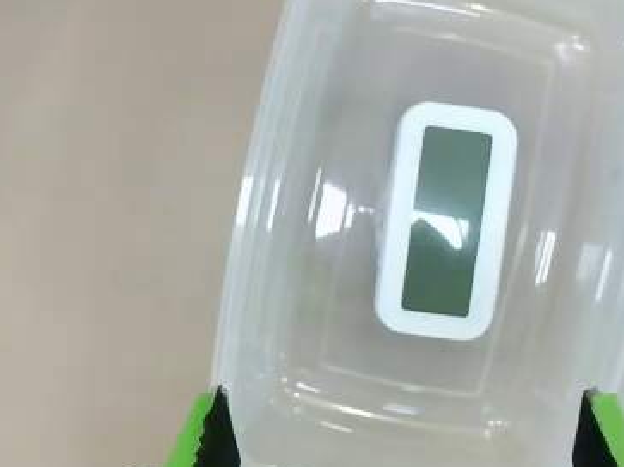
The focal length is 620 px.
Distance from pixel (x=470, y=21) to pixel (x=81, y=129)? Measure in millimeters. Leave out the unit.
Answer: 281
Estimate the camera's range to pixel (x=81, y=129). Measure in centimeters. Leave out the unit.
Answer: 42.5
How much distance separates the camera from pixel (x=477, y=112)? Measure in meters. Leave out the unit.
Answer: 0.346
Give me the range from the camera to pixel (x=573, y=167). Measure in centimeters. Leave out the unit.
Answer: 38.8
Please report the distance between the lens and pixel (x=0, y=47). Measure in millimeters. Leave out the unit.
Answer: 429
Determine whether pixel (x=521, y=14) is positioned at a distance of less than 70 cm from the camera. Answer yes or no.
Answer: Yes
